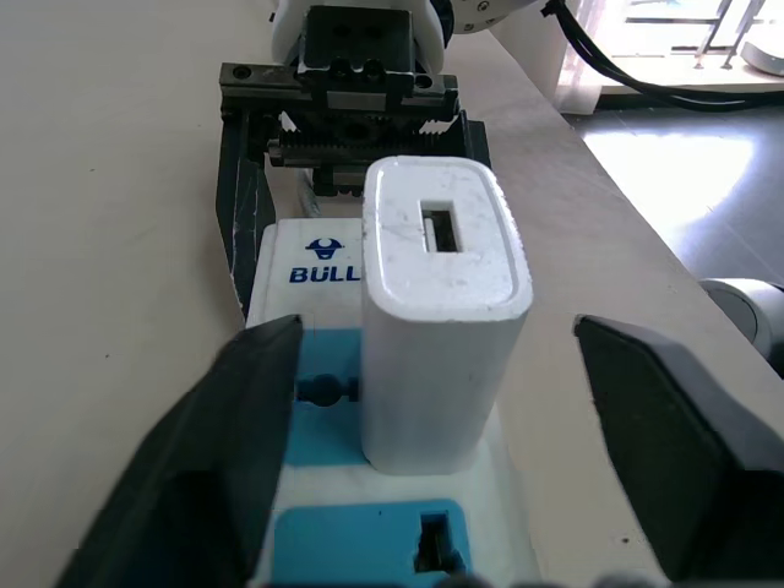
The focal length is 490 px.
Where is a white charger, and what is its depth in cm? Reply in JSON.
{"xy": [446, 317], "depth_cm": 6.6}
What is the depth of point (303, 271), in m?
0.128
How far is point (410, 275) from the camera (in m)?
0.071
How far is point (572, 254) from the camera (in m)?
0.203
